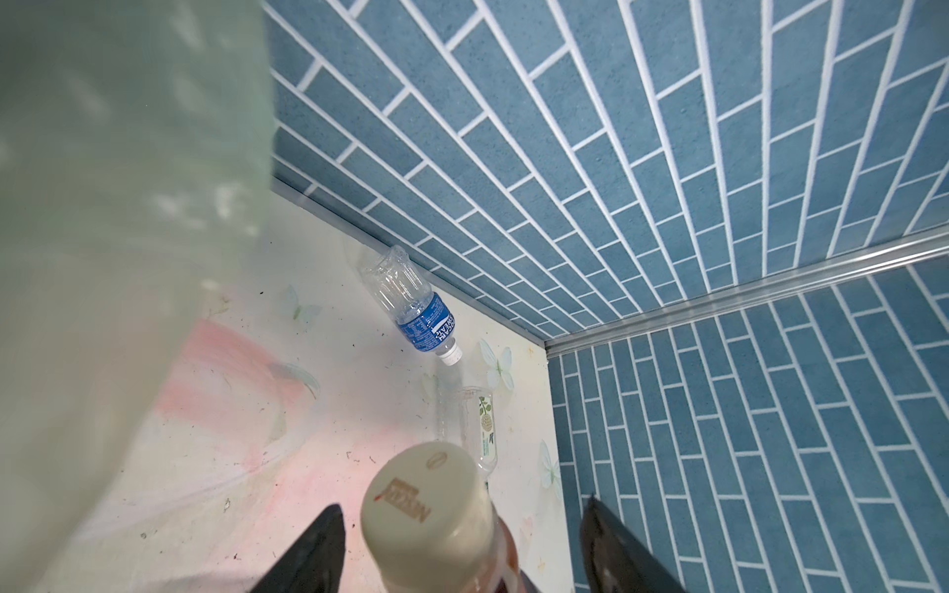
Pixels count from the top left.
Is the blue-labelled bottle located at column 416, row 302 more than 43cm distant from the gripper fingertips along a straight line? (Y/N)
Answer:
N.
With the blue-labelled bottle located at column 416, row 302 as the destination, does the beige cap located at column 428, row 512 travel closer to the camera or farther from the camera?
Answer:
farther
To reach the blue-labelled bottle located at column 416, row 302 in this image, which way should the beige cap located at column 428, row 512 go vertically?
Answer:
up
